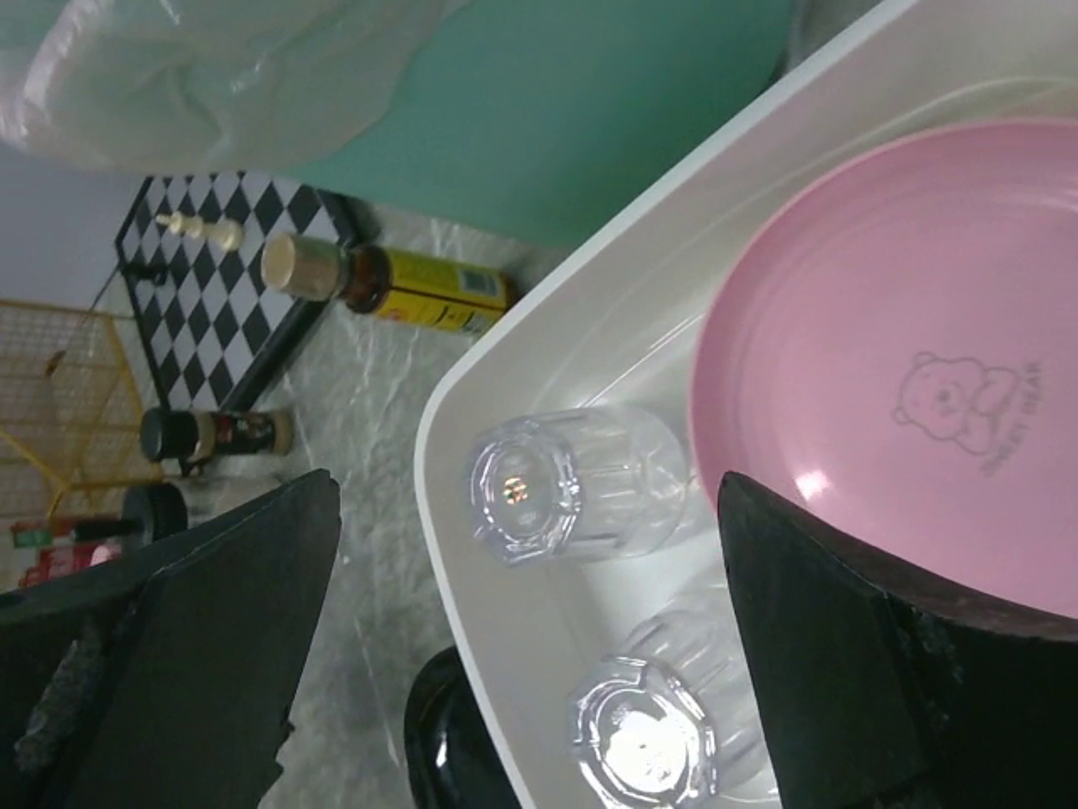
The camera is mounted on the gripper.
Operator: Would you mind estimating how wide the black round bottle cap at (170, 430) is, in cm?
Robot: 4.1cm.
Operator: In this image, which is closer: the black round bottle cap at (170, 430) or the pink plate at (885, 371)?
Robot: The pink plate.
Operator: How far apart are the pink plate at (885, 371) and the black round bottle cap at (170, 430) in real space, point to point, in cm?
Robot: 46.3cm.
